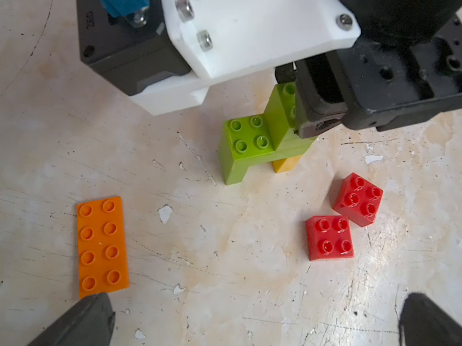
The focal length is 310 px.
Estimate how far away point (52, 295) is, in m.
0.221
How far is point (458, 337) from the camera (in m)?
0.075
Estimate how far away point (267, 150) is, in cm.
23.2
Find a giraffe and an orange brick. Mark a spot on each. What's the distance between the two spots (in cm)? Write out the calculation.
Giraffe: at (245, 141), depth ≈ 23.1 cm
Orange brick: at (102, 245), depth ≈ 23.1 cm
Offset in the image plane ≈ 12.7 cm
Depth offset = 23.1 - 23.1 = 0.0 cm
Distance = √(offset in the image plane² + depth offset²) = √(12.7² + 0.0²) = 12.7 cm
